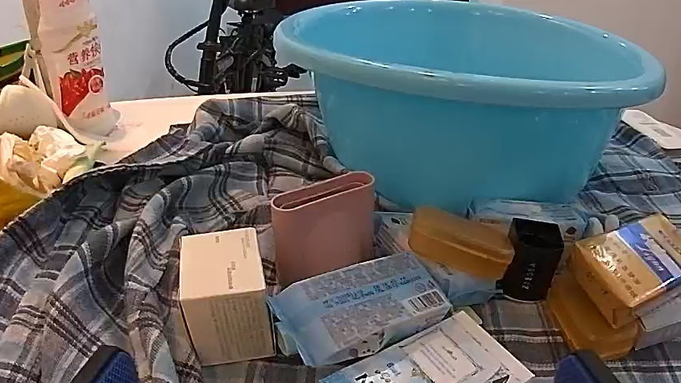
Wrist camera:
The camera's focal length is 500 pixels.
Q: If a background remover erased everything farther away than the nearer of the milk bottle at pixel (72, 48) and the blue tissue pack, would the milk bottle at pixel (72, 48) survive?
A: No
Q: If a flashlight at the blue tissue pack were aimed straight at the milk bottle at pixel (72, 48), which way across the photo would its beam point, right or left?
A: Left
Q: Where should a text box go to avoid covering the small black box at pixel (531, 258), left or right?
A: Left
